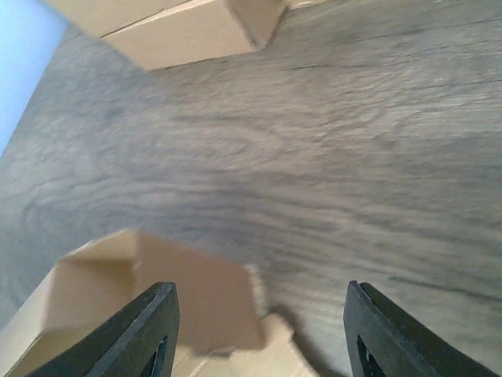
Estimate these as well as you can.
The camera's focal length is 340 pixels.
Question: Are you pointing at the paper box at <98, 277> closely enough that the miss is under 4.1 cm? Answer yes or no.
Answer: no

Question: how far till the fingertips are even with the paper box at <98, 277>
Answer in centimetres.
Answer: 5.6 cm

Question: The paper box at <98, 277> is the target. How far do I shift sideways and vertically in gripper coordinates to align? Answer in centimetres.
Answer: left: 8.0 cm / down: 4.1 cm

